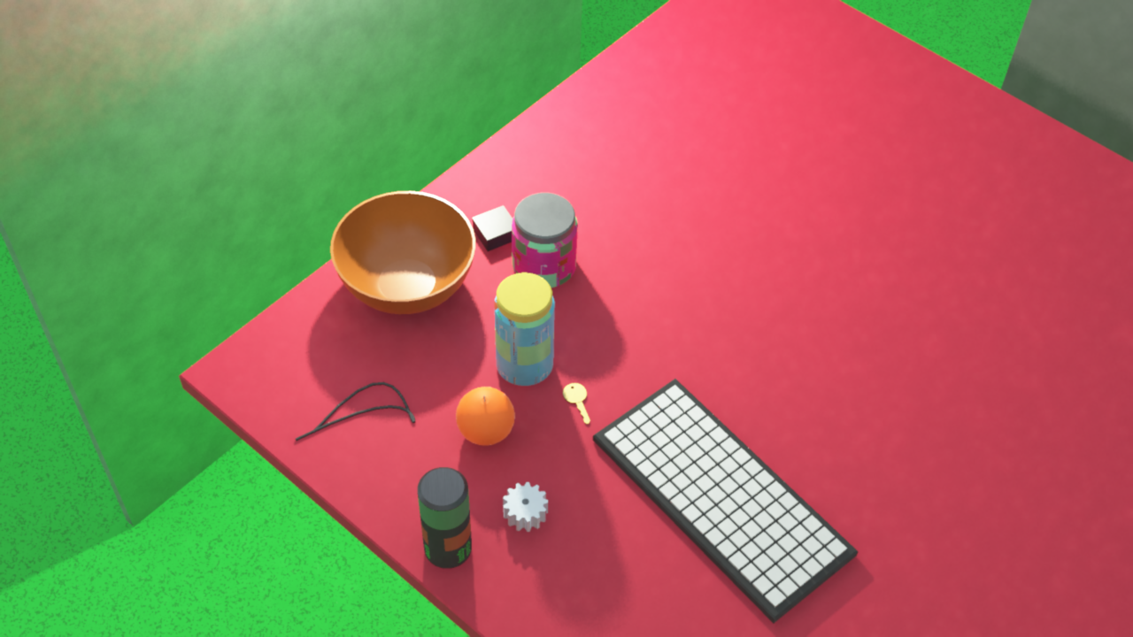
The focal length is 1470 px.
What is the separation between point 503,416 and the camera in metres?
1.674

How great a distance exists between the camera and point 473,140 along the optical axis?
2.632 m

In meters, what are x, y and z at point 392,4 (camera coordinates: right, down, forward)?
(-0.264, -0.477, 2.232)

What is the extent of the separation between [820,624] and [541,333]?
0.447m

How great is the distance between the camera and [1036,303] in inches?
73.18

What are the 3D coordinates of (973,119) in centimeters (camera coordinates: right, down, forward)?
(57.0, -27.8, 205.6)

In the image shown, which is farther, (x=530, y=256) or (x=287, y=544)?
(x=287, y=544)

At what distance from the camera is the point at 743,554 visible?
1617 mm

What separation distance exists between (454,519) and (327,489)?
8.32 inches

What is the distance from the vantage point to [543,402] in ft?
5.743

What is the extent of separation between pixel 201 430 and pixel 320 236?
15.32 inches

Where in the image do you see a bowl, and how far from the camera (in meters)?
(403, 251), 1.879 meters

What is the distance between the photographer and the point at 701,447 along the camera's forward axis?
1.698 m

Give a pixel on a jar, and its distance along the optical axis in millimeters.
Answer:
[524, 329], 1669 millimeters

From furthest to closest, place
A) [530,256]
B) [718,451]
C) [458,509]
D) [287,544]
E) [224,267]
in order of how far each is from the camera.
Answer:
1. [287,544]
2. [224,267]
3. [530,256]
4. [718,451]
5. [458,509]

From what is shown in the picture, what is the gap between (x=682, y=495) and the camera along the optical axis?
1.657 meters

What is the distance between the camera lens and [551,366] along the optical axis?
5.784 feet

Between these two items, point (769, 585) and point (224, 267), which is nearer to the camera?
point (769, 585)

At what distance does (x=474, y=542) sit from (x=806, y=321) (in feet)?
1.678
